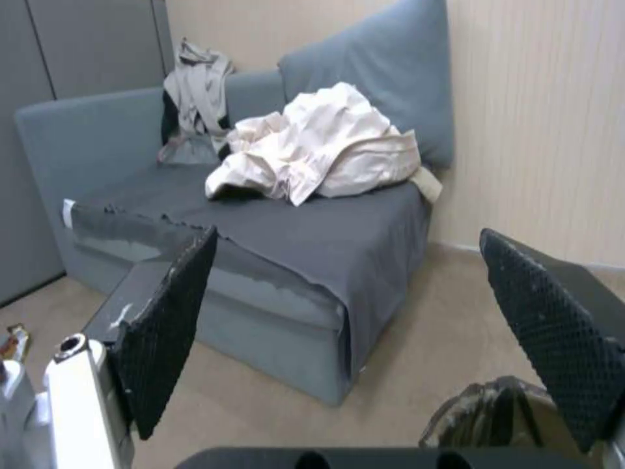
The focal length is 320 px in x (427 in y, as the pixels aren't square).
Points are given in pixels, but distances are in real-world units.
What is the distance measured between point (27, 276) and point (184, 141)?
0.77 meters

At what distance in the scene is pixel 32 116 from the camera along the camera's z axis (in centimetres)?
117.2

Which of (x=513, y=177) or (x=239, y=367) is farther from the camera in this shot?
(x=513, y=177)

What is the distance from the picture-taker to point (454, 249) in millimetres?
1215

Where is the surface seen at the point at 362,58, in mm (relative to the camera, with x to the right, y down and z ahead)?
(164, -452, 1060)

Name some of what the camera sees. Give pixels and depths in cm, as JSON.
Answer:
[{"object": "trash can", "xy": [485, 413], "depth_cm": 38.0}]

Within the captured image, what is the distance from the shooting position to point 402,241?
2.660 feet

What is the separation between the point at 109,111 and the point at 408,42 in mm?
1220

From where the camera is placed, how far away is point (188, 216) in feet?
2.85

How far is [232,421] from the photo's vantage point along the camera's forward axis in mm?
725

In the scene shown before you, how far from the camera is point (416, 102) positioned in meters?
1.02

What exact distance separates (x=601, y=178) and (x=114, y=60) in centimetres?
197.1

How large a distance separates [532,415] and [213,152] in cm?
136.5

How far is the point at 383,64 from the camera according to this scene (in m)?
1.03

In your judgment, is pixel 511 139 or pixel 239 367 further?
pixel 511 139

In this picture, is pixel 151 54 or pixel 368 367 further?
pixel 151 54

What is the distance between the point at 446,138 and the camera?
1.06 metres

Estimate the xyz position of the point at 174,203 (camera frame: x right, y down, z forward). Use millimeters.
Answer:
(-426, -84, 979)
